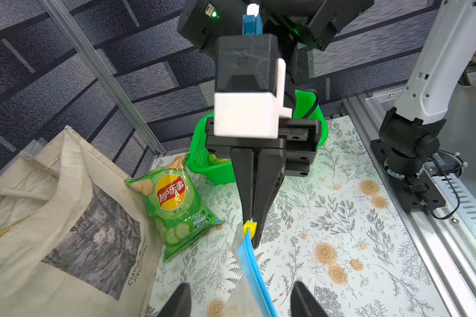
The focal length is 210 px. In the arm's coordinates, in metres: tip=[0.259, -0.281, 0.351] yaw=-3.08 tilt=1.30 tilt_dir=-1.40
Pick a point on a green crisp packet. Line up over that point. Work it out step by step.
Green crisp packet: pixel (182, 214)
Where the gripper would land: below the picture
Error right in the picture ≈ -0.224 m
Error up in the picture ≈ 0.251 m
Picture right, in the arm's axes = (cos(yaw), sin(yaw)) = (cos(-3.08), sin(-3.08)) = (-0.998, -0.062)
Picture up, in the arm's axes = (-sin(yaw), cos(yaw)) = (0.062, -0.998)
Move = error right · picture right + error up · picture up = -0.224 · (-0.998, -0.062) + 0.251 · (0.062, -0.998) = (0.239, -0.237) m
Goal = tip + move = (0.259, -0.281) + (0.239, -0.237) = (0.498, -0.518) m
Length of the move = √(0.239² + (-0.237)²) = 0.337 m
Lined up before the move (within 0.02 m)? 0.337 ≥ 0.02, so no
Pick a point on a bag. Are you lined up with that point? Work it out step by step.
Bag: pixel (50, 295)
Where the gripper would land: below the picture
Error right in the picture ≈ -0.330 m
Error up in the picture ≈ 0.069 m
Picture right, in the arm's axes = (cos(yaw), sin(yaw)) = (cos(-3.08), sin(-3.08)) = (-0.998, -0.062)
Picture up, in the arm's axes = (-sin(yaw), cos(yaw)) = (0.062, -0.998)
Move = error right · picture right + error up · picture up = -0.330 · (-0.998, -0.062) + 0.069 · (0.062, -0.998) = (0.334, -0.048) m
Goal = tip + move = (0.259, -0.281) + (0.334, -0.048) = (0.593, -0.329) m
Length of the move = √(0.334² + (-0.048)²) = 0.337 m
Lined up (within 0.02 m)? 0.337 ≥ 0.02, so no
